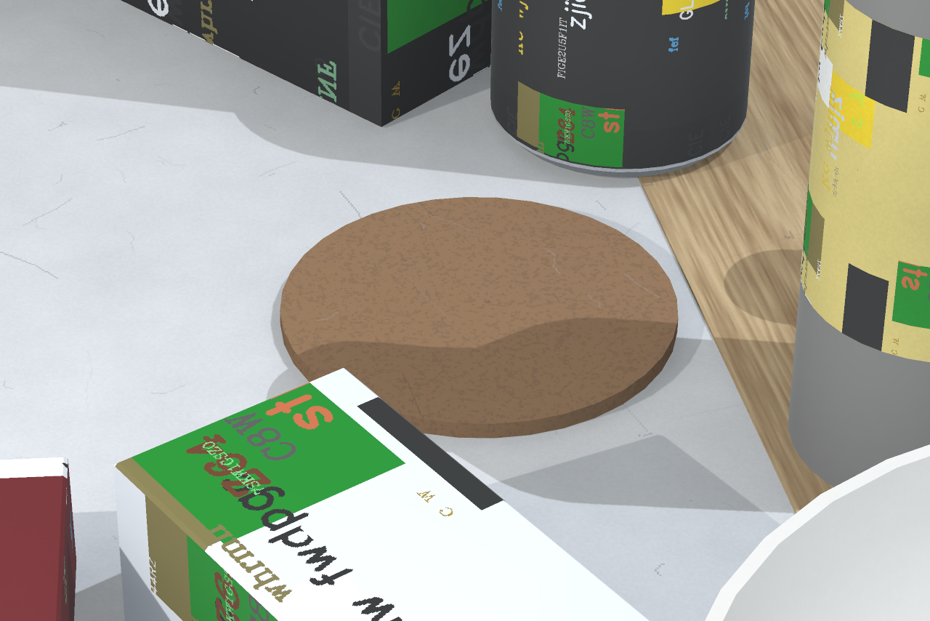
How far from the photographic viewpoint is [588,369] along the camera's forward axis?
2.262 feet

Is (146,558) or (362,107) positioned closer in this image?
(146,558)

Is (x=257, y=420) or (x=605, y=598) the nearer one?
(x=605, y=598)

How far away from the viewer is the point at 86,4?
83.4cm

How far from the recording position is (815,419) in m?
0.657

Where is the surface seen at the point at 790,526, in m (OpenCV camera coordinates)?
(0.060, 0.040, 0.558)

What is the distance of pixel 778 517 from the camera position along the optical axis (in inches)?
25.68

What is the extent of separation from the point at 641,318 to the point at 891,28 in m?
0.134

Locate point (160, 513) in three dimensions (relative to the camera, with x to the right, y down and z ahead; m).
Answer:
(-0.059, 0.039, 0.586)

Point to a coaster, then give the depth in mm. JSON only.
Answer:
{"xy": [482, 315], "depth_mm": 707}

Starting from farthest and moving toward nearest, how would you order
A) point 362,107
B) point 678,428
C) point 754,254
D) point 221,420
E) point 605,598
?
1. point 362,107
2. point 754,254
3. point 678,428
4. point 221,420
5. point 605,598

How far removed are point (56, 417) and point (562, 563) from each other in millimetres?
155

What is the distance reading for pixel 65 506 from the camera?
0.608 metres

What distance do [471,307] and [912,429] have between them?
0.388ft

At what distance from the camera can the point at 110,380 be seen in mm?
691

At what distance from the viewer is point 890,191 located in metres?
0.611

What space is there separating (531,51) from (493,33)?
0.021 metres

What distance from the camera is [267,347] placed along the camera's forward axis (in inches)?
27.65
